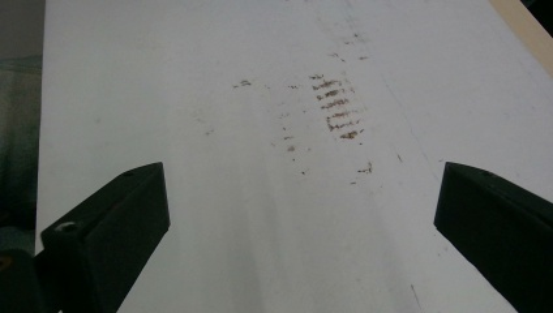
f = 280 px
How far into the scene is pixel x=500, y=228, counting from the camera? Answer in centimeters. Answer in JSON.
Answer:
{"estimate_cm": 7.2}
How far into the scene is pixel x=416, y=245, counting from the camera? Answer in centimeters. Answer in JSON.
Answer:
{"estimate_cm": 21.5}
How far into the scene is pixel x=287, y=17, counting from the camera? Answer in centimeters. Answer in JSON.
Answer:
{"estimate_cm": 29.8}
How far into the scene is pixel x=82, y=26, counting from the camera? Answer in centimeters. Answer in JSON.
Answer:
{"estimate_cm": 25.5}
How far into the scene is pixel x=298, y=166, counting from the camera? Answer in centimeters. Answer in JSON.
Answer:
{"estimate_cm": 22.8}
